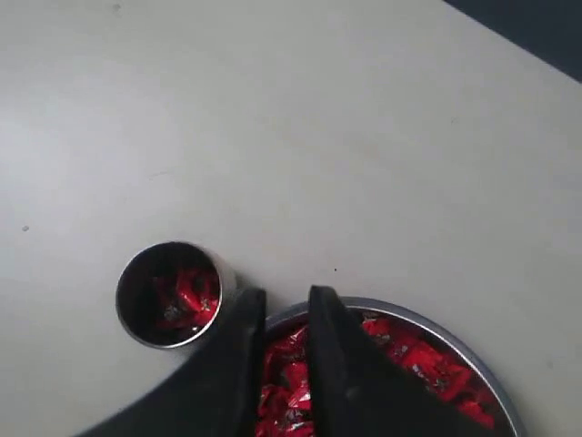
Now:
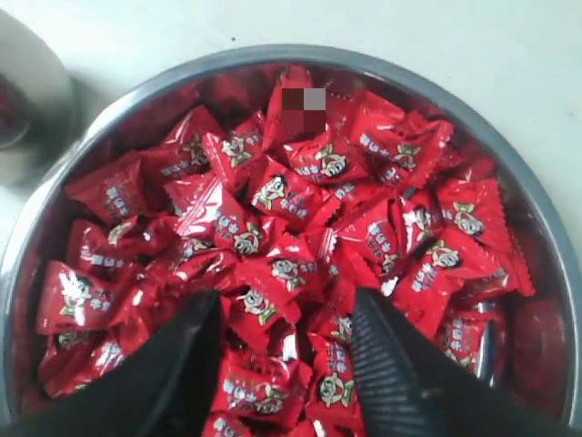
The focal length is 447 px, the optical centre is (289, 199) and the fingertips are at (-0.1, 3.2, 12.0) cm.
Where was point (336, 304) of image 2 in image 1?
out of view
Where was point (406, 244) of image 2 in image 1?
out of view
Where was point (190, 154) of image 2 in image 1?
[301, 350]
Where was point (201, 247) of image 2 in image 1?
[299, 414]
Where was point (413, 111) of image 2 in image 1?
[447, 356]
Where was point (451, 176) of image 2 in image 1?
[465, 397]
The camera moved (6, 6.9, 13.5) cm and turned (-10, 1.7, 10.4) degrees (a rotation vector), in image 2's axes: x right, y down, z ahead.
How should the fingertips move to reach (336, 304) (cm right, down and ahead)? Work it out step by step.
Same point in image 1: out of view, so can't triangulate
Estimated depth ≈ 19.2 cm
Right of the camera = (x − centre x) × depth / focal length = (336 − 289) × 19.2 / 447 = 2.0 cm
Down from the camera = (y − centre y) × depth / focal length = (304 − 199) × 19.2 / 447 = 4.5 cm
From the fingertips = (right, down, depth) − fingertips = (2.0, 4.5, 19.2) − (-0.1, 3.2, 12.0) = (2.1, 1.3, 7.2) cm
Between the fingers? no
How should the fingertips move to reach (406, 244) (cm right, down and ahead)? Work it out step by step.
Same point in image 1: out of view, so can't triangulate
Estimated depth ≈ 19.2 cm
Right of the camera = (x − centre x) × depth / focal length = (406 − 289) × 19.2 / 447 = 5.0 cm
Down from the camera = (y − centre y) × depth / focal length = (244 − 199) × 19.2 / 447 = 1.9 cm
From the fingertips = (right, down, depth) − fingertips = (5.0, 1.9, 19.2) − (-0.1, 3.2, 12.0) = (5.1, -1.3, 7.2) cm
Between the fingers? no
